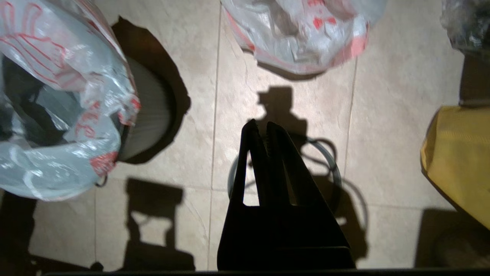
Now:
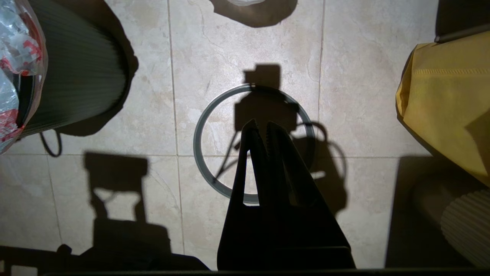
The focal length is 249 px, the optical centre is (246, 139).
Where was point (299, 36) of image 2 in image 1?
[332, 91]
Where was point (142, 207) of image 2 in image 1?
[173, 234]
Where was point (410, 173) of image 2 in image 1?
[433, 225]
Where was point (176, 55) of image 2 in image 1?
[220, 100]
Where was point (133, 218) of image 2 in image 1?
[163, 243]
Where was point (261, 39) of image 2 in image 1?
[297, 91]
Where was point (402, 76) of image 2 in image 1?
[427, 134]
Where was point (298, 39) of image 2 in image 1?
[331, 94]
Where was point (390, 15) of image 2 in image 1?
[417, 78]
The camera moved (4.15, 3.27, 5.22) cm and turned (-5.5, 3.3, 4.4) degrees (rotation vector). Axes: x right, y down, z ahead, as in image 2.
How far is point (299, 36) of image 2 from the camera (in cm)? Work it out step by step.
Same point in image 1: (332, 91)
Lens distortion: small
Without the rotation = (332, 91) rotated by (5.5, -3.3, -4.4) degrees = (313, 61)
Parallax in y = 61 - 36 = 25 px
Pixels from centre = 61 - 139 = -78 px
Depth = (focal length * move down - pixels from centre * move ahead) / parallax = (249 * 3.27 - (-78) * 5.22) / 25 = (814.23 - (-407.16)) / 25 = 1221.39 / 25 = 48.9 cm
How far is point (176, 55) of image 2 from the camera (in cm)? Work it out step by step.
Same point in image 1: (220, 100)
Lens distortion: small
Without the rotation = (220, 100) rotated by (5.5, -3.3, -4.4) degrees = (201, 77)
Parallax in x = 201 - 176 = 25 px
Pixels from centre = 201 - 246 = -45 px
Depth = (focal length * move right - pixels from centre * move ahead) / parallax = (249 * 4.15 - (-45) * 5.22) / 25 = (1033.35 - (-234.9)) / 25 = 1268.25 / 25 = 50.7 cm
